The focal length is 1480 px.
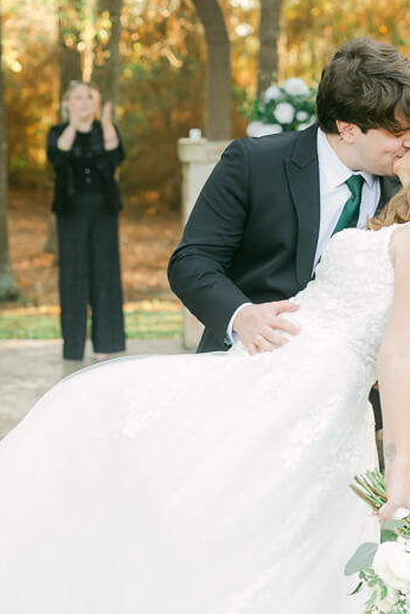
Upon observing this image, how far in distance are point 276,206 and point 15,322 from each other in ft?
37.5

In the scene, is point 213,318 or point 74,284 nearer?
point 213,318

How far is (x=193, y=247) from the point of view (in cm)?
340

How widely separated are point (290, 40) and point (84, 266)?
42.5 feet

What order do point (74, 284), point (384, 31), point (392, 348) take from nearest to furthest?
point (392, 348) < point (74, 284) < point (384, 31)

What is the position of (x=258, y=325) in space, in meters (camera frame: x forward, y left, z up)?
(3.05, -0.11, -0.04)

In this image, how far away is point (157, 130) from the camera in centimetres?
2200

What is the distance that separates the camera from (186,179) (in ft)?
31.3

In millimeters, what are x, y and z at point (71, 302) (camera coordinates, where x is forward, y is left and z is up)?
(8853, 798, 29)

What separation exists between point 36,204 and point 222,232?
1999cm

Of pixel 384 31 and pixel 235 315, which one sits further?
pixel 384 31

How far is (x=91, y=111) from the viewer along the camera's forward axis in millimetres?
8889

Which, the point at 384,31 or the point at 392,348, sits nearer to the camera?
the point at 392,348

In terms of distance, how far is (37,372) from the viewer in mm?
8489

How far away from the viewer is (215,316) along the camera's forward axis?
325cm

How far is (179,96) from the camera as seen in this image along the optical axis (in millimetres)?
21986

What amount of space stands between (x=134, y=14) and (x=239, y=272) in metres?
19.1

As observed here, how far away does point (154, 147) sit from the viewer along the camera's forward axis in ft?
72.6

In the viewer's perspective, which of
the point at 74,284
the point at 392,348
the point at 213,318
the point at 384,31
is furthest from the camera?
the point at 384,31

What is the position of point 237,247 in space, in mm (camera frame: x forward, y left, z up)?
(3458, -76, 139)

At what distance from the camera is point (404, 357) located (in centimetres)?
273

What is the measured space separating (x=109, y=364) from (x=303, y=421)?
431 mm

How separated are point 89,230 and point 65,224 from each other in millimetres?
147
